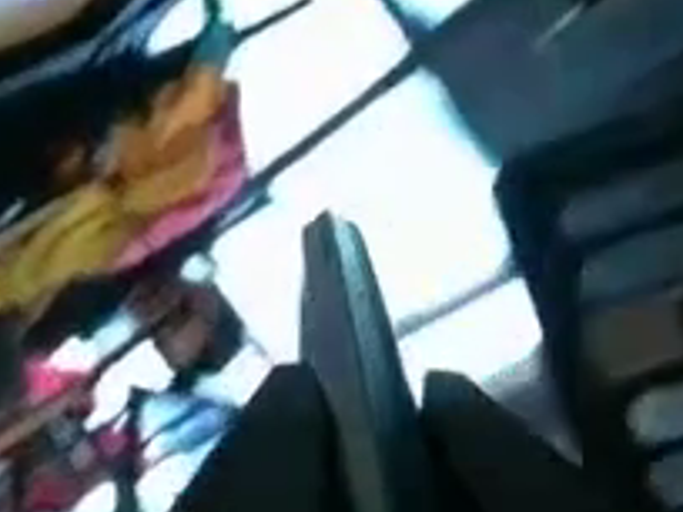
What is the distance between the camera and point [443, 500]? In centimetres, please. 8.4
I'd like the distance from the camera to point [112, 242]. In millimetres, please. 1330
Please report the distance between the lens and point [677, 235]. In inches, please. 5.9
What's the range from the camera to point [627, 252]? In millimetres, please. 151
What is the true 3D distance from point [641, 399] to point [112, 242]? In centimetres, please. 122.8
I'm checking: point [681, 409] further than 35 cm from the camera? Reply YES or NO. NO
